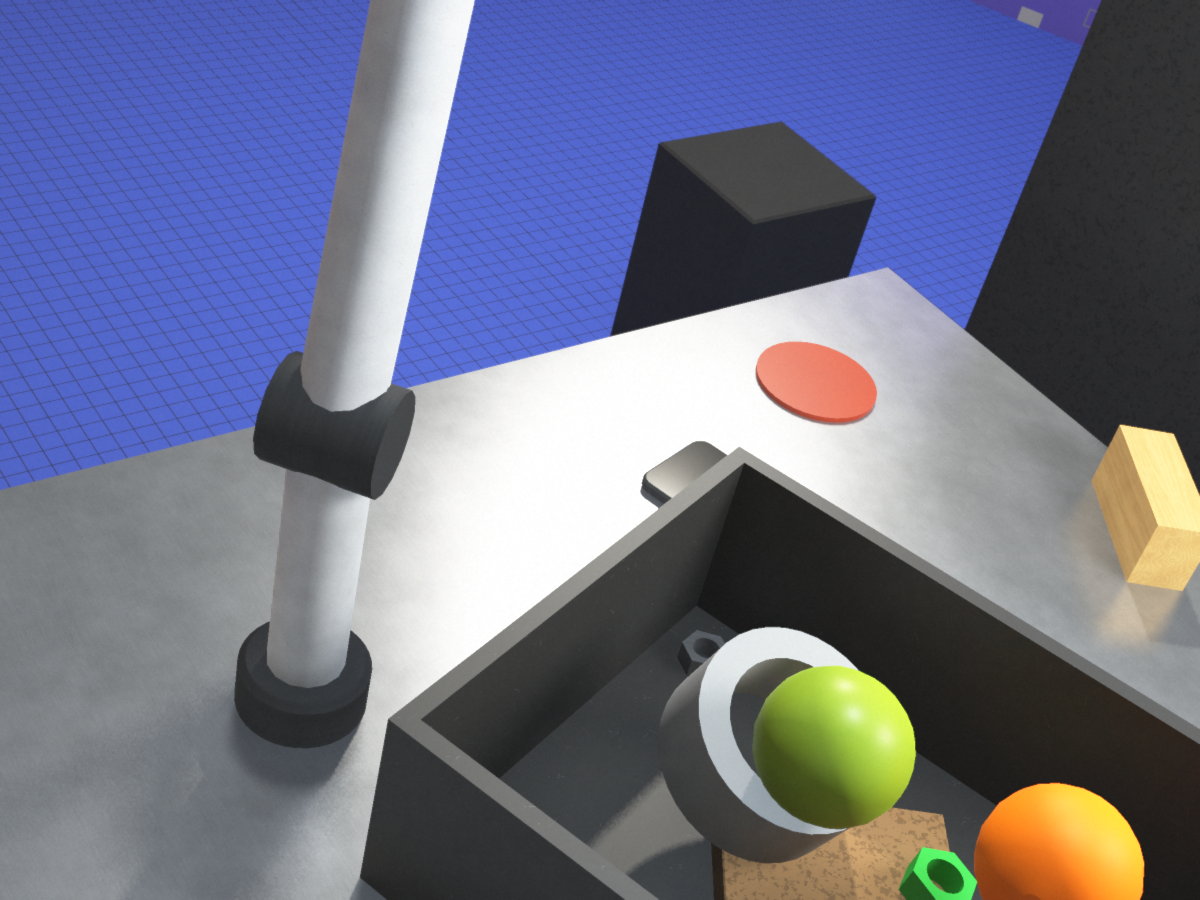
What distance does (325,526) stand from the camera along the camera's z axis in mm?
788

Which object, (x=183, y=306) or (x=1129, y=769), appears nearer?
(x=1129, y=769)

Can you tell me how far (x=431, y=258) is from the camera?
107.00 inches

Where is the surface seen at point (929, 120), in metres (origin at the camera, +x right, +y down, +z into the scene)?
(0.703, -0.703, 3.504)

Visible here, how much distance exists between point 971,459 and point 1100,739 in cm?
35.4

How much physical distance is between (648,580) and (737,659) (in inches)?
3.64

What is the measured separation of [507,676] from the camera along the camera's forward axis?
2.655 ft

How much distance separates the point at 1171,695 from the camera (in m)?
1.042

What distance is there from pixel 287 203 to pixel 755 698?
1.979 metres

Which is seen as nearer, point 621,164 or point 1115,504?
point 1115,504

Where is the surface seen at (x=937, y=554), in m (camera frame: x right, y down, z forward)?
(0.227, 0.070, 1.103)

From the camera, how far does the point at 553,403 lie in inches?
45.14

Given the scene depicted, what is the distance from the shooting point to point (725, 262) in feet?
7.640

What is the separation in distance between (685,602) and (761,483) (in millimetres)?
98

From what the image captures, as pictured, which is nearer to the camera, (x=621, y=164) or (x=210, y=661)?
(x=210, y=661)

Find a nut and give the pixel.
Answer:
[939, 873]

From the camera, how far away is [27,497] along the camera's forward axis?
97.4 cm

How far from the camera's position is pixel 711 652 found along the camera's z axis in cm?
97.8
